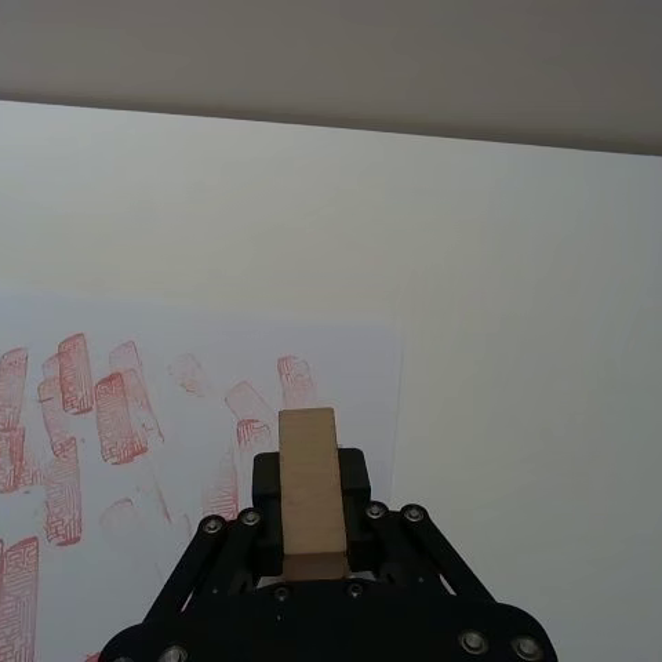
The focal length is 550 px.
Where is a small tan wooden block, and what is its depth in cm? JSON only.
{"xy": [313, 523], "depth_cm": 15.3}
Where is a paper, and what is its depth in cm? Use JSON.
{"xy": [46, 458], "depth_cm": 18.5}
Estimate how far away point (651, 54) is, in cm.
23.9
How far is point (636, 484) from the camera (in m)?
0.164
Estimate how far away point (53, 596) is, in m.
0.161
